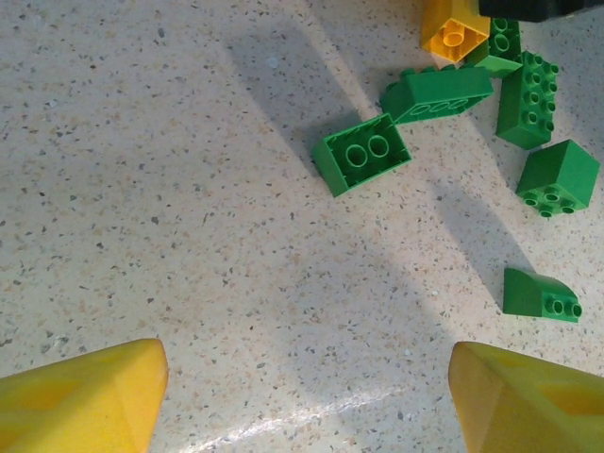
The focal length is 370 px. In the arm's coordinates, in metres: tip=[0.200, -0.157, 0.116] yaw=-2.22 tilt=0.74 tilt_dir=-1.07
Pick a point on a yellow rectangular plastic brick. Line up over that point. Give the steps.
Yellow rectangular plastic brick: at (454, 28)
Spot straight below the gripper: (236, 327)
Gap right in the image ≈ 0.129 m
Gap up in the image ≈ 0.189 m
Image right, in the arm's axes = (cos(yaw), sin(yaw)) = (cos(-2.22), sin(-2.22)) = (-0.605, -0.797)
Image up, in the arm's axes = (-sin(yaw), cos(yaw)) = (0.797, -0.605)
Move = gap right · image right + gap up · image up = 0.129 · (-0.605, -0.797) + 0.189 · (0.797, -0.605) = (0.073, -0.217) m
Target = tip + move = (0.200, -0.157) + (0.073, -0.217) = (0.273, -0.374) m
Distance to move = √(0.073² + (-0.217)²) = 0.229 m
Lined up before the move (within 0.02 m)? 0.229 ≥ 0.02, so no
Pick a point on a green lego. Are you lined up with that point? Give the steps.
Green lego: at (353, 156)
Spot straight below the gripper: (236, 327)
Gap right in the image ≈ 0.060 m
Gap up in the image ≈ 0.096 m
Image right, in the arm's axes = (cos(yaw), sin(yaw)) = (cos(-2.22), sin(-2.22)) = (-0.605, -0.797)
Image up, in the arm's axes = (-sin(yaw), cos(yaw)) = (0.797, -0.605)
Move = gap right · image right + gap up · image up = 0.060 · (-0.605, -0.797) + 0.096 · (0.797, -0.605) = (0.040, -0.106) m
Target = tip + move = (0.200, -0.157) + (0.040, -0.106) = (0.240, -0.263) m
Distance to move = √(0.040² + (-0.106)²) = 0.113 m
Lined up (within 0.02 m)? 0.113 ≥ 0.02, so no
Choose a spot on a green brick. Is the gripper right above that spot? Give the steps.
Green brick: at (557, 184)
Spot straight below the gripper: (236, 327)
Gap right in the image ≈ 0.201 m
Gap up in the image ≈ 0.090 m
Image right, in the arm's axes = (cos(yaw), sin(yaw)) = (cos(-2.22), sin(-2.22)) = (-0.605, -0.797)
Image up, in the arm's axes = (-sin(yaw), cos(yaw)) = (0.797, -0.605)
Move = gap right · image right + gap up · image up = 0.201 · (-0.605, -0.797) + 0.090 · (0.797, -0.605) = (-0.050, -0.215) m
Target = tip + move = (0.200, -0.157) + (-0.050, -0.215) = (0.150, -0.372) m
Distance to move = √((-0.050)² + (-0.215)²) = 0.221 m
Lined up (within 0.02 m)? 0.221 ≥ 0.02, so no
